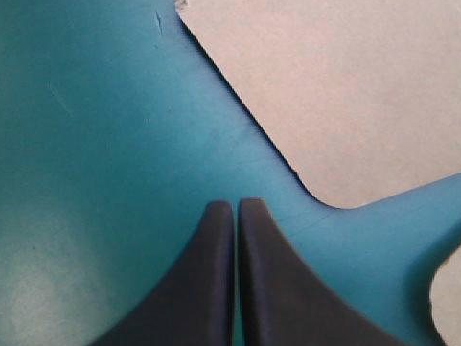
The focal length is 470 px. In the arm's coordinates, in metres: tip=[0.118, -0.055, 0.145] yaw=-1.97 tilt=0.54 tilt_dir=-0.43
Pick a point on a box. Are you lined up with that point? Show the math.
Box: pixel (358, 47)
Spot straight below the gripper: (232, 220)
Offset right in the picture ≈ 0.057 m
Offset up in the picture ≈ 0.073 m
Picture right, in the arm's axes = (cos(yaw), sin(yaw)) = (cos(-1.97), sin(-1.97)) = (-0.389, -0.921)
Picture up, in the arm's axes = (-sin(yaw), cos(yaw)) = (0.921, -0.389)
Move = offset right × picture right + offset up × picture up = 0.057 × (-0.389, -0.921) + 0.073 × (0.921, -0.389) = (0.045, -0.081) m
New position = tip + move = (0.118, -0.055) + (0.045, -0.081) = (0.163, -0.136) m
Distance to move = √(0.045² + (-0.081)²) = 0.093 m
Lined up (within 0.02 m)? 0.093 ≥ 0.02, so no
